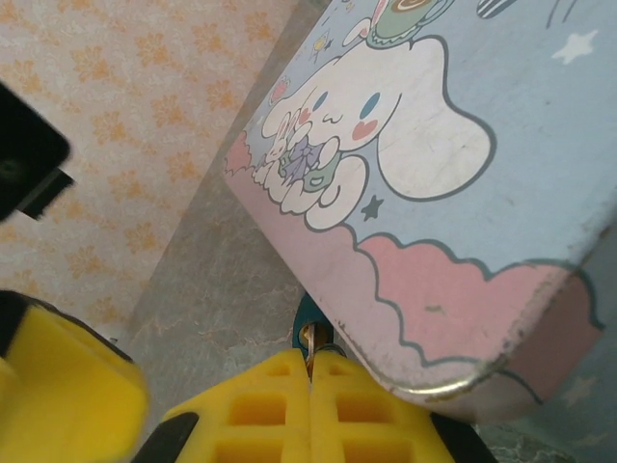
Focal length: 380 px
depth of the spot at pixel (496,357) approx. 4.6 centimeters
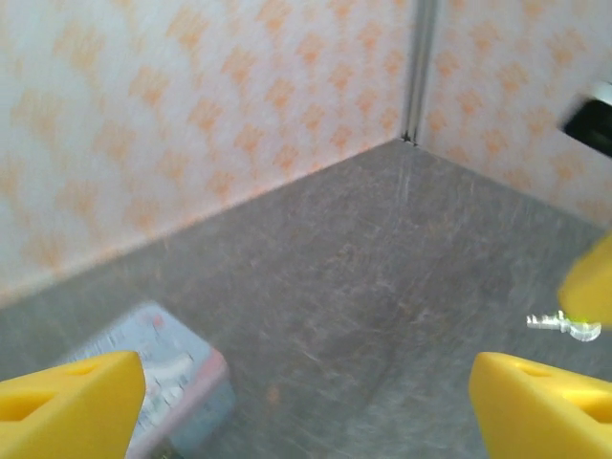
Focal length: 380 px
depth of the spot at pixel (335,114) approx. 76.5 centimeters
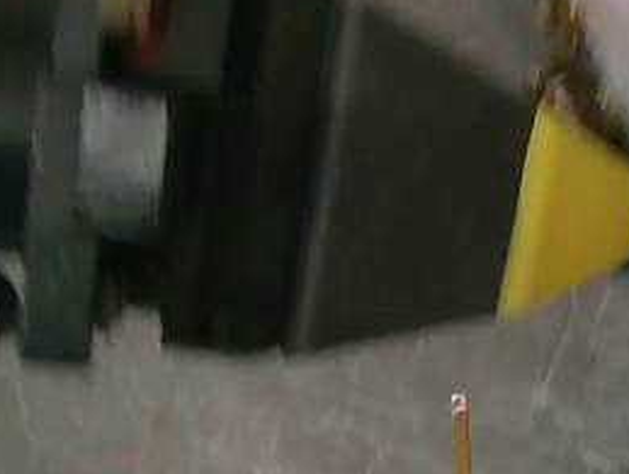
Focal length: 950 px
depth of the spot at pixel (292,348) approx. 16.0 centimeters
